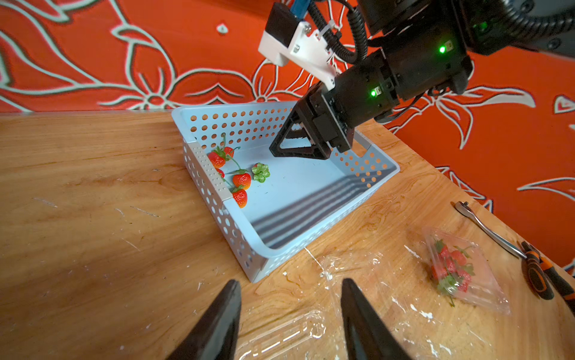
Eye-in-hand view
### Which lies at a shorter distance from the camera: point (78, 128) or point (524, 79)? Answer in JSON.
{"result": "point (78, 128)"}

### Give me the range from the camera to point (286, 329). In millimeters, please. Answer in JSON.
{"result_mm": 201}

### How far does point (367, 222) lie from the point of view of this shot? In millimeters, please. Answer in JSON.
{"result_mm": 343}

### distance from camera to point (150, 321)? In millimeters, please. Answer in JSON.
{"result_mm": 172}

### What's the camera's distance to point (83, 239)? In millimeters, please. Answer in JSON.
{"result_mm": 194}

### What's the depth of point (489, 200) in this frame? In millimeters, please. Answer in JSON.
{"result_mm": 576}

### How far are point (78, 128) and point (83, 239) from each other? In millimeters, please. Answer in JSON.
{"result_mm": 171}

